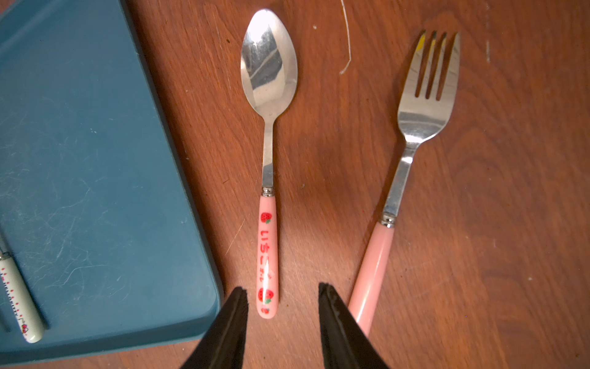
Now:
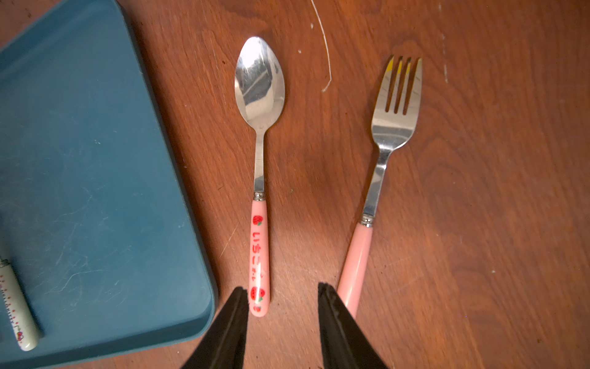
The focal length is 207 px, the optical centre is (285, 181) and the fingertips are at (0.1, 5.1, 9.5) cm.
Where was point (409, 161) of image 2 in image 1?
[438, 154]
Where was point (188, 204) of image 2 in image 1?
[191, 199]
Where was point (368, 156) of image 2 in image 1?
[391, 148]
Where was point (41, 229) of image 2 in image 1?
[40, 221]
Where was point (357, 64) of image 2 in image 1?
[382, 41]
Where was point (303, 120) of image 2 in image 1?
[317, 107]
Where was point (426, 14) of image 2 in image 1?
out of view
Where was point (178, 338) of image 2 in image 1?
[184, 336]
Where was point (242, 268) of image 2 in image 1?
[249, 267]
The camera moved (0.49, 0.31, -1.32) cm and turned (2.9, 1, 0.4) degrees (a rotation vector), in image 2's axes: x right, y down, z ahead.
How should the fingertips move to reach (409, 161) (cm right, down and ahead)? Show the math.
In image 1: (438, 154)
Lens distortion: small
Corrected for the turn = (438, 154) rotated by (-2.9, -1, -0.4) degrees = (432, 164)
Disparity in x = 432 - 409 = 23 px
Pixels from centre = 432 - 285 = 147 px
Depth = (focal length * move right - pixels from centre * move ahead) / disparity = (207 * 0.49 - 147 * (-1.32)) / 23 = (101.43 - (-194.04)) / 23 = 295.47 / 23 = 12.8 cm
Right of the camera = (x - centre x) * depth / focal length = (409 - 285) * 12.8 / 207 = 7.7 cm
Down from the camera = (y - centre y) * depth / focal length = (161 - 181) * 12.8 / 207 = -1.2 cm
Offset = (right, down, depth) - fingertips = (7.7, -1.2, 12.8) - (0.1, 5.1, 9.5) = (7.6, -6.3, 3.3) cm
Is that point where the fingertips would close? no
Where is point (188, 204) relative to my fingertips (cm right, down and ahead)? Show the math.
In image 1: (191, 199)
Lens distortion: small
Corrected for the turn = (191, 199) rotated by (-2.9, -1, -0.4) degrees = (186, 210)
Disparity in y = 210 - 204 = 6 px, too small to triangulate
Estimated depth ~ 15.4 cm
Right of the camera = (x - centre x) * depth / focal length = (188 - 285) * 15.4 / 207 = -7.2 cm
Down from the camera = (y - centre y) * depth / focal length = (204 - 181) * 15.4 / 207 = 1.7 cm
Offset = (right, down, depth) - fingertips = (-7.2, 1.7, 15.4) - (0.1, 5.1, 9.5) = (-7.3, -3.4, 5.9) cm
Is that point where the fingertips would close? no
